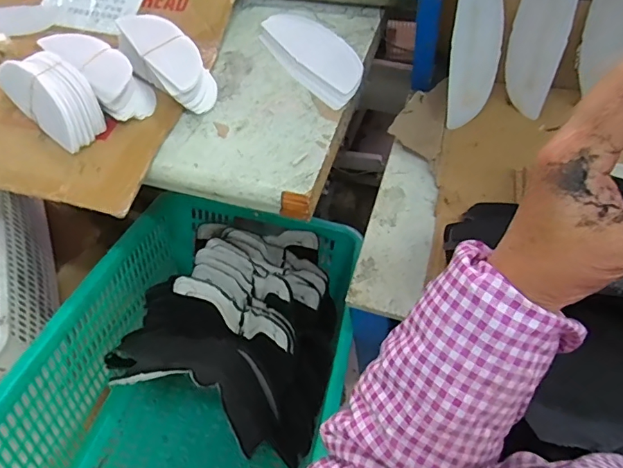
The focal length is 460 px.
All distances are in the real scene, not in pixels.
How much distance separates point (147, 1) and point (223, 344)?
0.63m

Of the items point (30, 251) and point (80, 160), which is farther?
point (30, 251)

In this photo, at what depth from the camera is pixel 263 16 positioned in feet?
2.59

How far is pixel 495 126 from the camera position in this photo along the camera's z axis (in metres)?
0.68

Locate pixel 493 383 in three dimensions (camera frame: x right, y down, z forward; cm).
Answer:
(9.9, 8.1, 25.2)

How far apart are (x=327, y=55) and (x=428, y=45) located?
0.15m

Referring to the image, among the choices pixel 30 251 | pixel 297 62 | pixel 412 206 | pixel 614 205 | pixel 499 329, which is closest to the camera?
pixel 614 205

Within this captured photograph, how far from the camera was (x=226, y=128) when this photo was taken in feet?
2.15

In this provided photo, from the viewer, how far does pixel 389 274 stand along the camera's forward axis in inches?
22.67

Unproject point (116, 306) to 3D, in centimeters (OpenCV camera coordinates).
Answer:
(-33.3, 12.2, 79.2)

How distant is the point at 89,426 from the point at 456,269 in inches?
29.31

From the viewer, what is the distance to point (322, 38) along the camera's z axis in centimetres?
72.2

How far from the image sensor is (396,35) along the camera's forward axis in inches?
62.69

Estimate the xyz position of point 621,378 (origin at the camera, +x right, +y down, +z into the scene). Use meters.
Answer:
(0.256, 0.118, 0.380)

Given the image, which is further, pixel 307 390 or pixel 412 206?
pixel 307 390

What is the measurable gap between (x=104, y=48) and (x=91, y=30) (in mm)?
155

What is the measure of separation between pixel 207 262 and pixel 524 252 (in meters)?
0.66

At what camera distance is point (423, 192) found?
623 mm

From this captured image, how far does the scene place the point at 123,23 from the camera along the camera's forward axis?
2.352 ft

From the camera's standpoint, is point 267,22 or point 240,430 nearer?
point 240,430

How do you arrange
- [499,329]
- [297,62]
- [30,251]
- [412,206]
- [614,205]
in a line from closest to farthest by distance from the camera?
[614,205], [499,329], [412,206], [297,62], [30,251]

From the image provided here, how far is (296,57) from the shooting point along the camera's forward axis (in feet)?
2.29

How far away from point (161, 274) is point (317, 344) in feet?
1.20
